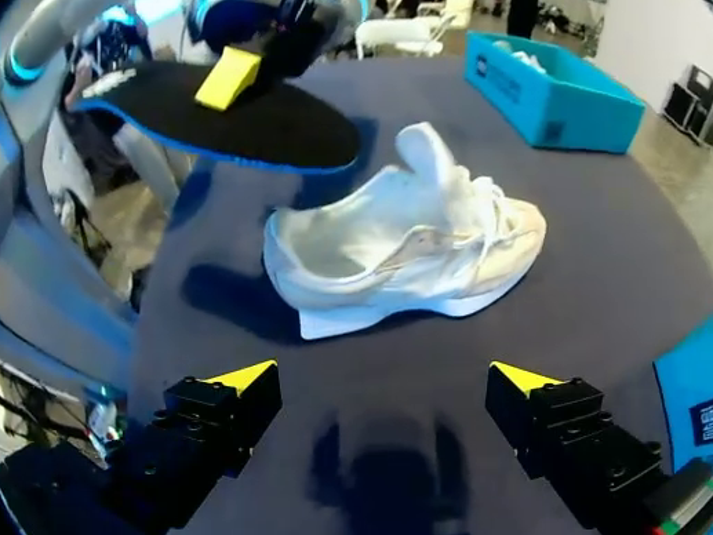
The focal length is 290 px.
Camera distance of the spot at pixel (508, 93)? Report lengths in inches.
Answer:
~17.4 inches
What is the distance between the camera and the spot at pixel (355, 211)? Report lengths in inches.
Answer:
~9.8 inches
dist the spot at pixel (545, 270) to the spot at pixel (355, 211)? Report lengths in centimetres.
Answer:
~23.1 centimetres
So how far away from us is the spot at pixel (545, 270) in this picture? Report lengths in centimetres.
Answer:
~28.8 centimetres
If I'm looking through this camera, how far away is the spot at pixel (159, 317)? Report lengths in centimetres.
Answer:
~31.0 centimetres
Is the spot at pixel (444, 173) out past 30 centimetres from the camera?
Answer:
No
